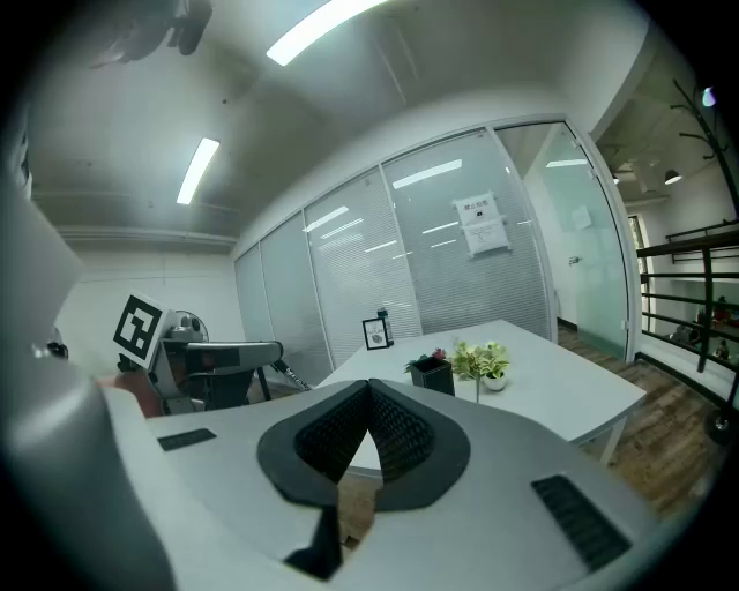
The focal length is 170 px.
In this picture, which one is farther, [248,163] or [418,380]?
[248,163]

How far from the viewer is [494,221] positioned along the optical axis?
1159mm

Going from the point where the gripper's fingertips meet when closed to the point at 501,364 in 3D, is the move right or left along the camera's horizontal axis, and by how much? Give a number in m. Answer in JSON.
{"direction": "right", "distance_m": 0.373}

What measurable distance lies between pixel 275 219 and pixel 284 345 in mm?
1891

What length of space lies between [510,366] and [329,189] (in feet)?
7.216

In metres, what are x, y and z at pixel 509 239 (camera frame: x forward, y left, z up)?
(1.127, -1.097, 0.426)

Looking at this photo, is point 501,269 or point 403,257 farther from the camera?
point 403,257

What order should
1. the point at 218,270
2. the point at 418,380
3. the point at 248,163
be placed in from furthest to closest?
the point at 218,270 > the point at 248,163 > the point at 418,380

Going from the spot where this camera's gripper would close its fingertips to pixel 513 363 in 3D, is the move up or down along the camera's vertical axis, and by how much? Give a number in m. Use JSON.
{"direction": "down", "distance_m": 0.192}

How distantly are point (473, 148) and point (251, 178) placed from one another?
3.349 metres

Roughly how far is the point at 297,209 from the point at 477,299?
230.1cm

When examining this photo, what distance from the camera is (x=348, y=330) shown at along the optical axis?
6.034 ft

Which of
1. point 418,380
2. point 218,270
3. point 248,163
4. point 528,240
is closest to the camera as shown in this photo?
point 418,380

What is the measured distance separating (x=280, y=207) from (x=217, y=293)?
81.81 inches

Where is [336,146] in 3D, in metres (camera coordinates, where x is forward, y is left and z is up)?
(1.794, 0.424, 1.863)

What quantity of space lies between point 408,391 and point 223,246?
4325 mm

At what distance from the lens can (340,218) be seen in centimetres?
181.1

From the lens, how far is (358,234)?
172.1 centimetres

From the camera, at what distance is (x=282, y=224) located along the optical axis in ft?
7.394

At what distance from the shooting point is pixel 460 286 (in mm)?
1332

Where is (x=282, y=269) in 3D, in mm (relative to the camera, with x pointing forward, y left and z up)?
(2279, 1230, 337)

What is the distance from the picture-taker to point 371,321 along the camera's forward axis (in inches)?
44.99

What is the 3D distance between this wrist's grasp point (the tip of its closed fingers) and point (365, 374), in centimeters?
72.1

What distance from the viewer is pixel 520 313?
1125 mm

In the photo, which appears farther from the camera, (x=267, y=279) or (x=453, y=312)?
(x=267, y=279)

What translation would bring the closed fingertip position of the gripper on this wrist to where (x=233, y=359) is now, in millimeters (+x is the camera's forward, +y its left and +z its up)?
(41, 135, -16)

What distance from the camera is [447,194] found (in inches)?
51.69
